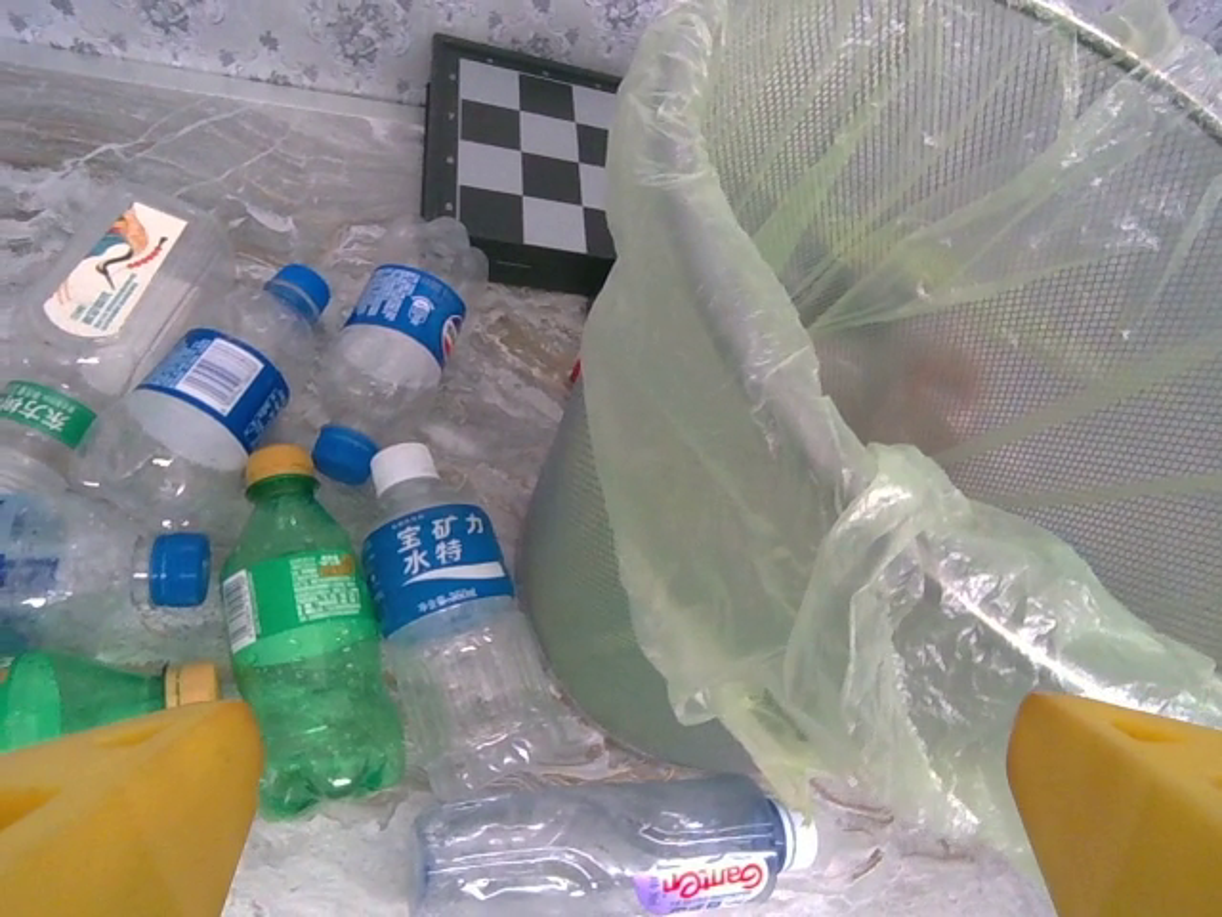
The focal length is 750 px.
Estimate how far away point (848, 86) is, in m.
0.281
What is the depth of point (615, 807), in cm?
32.2
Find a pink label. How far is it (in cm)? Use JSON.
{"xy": [701, 883], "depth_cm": 31.4}
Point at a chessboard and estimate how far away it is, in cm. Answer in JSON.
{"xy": [520, 125], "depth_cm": 50.3}
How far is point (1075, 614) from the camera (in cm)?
12.9
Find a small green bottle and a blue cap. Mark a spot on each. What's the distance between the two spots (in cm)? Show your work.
Small green bottle: at (298, 610), depth ≈ 30.2 cm
Blue cap: at (180, 558), depth ≈ 31.5 cm
Difference across the image ≈ 5.9 cm
Depth difference = 31.5 − 30.2 = 1.3 cm
Total distance = √(difference across the image² + depth difference²) = √(5.9² + 1.3²) = 6.0 cm
